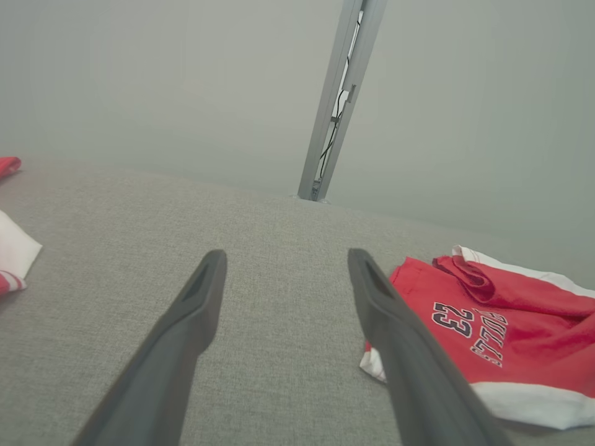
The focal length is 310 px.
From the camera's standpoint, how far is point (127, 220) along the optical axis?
0.300 metres

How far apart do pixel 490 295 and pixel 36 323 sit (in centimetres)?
35.3

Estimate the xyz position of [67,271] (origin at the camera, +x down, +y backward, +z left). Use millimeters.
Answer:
(37, -228, 176)

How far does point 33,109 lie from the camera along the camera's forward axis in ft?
2.081

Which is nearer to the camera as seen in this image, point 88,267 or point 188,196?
point 88,267

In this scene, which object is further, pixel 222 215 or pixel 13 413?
pixel 222 215

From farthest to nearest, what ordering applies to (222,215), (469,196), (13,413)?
(469,196), (222,215), (13,413)

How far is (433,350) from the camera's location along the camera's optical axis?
6.7cm

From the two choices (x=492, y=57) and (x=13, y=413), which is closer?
(x=13, y=413)

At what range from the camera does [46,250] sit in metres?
0.240

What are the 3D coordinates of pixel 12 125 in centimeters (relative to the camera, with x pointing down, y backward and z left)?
(-22.1, -65.2, 64.7)

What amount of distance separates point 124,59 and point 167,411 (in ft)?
2.337

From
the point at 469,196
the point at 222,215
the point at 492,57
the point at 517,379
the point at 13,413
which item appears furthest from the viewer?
the point at 469,196

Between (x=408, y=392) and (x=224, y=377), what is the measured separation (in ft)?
0.496

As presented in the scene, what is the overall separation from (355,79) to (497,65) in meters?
0.282

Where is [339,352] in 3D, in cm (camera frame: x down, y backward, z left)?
(9.1, -21.8, -2.9)

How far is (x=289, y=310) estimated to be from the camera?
24.1cm

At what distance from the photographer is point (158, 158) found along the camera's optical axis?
697 millimetres

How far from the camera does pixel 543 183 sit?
0.730 m

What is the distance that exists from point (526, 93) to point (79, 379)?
2.726ft

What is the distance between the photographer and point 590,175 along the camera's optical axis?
2.349 feet

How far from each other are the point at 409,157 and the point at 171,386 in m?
0.720

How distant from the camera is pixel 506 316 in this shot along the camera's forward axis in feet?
0.875
